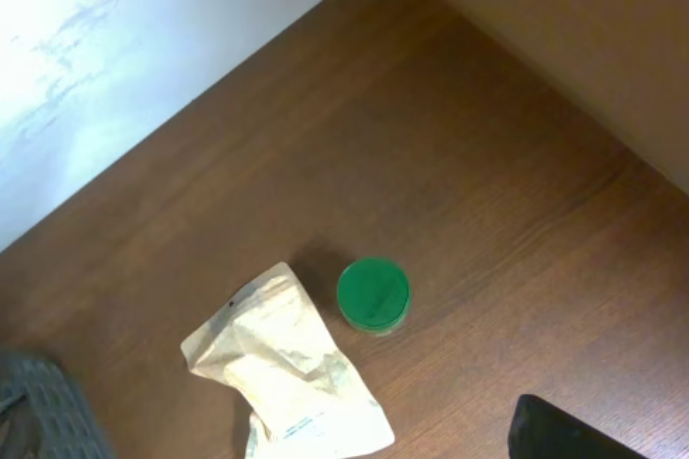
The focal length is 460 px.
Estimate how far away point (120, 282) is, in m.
0.573
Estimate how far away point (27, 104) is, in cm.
48.6
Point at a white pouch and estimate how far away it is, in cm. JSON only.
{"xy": [261, 347], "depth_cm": 47.1}
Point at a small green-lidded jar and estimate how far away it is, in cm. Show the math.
Location: (374, 287)
Edges: (373, 258), (373, 332)
Size in the image = 332 - 258 = 74 px
Actual size: about 6.8 cm
Distance from the camera = focal length * actual size / size in the image = 460 * 6.8 / 74 = 42.3 cm
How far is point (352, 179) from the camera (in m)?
0.540
